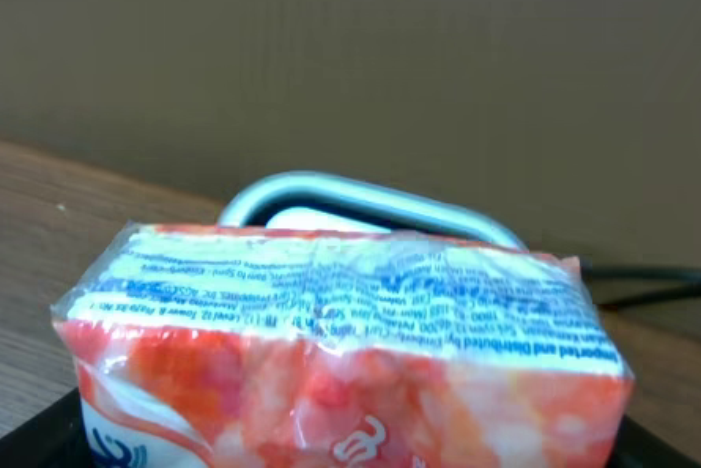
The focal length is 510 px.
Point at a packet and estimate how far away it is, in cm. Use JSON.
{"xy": [282, 349], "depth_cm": 6.1}
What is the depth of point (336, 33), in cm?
20.7
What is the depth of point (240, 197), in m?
0.150
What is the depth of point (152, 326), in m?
0.062
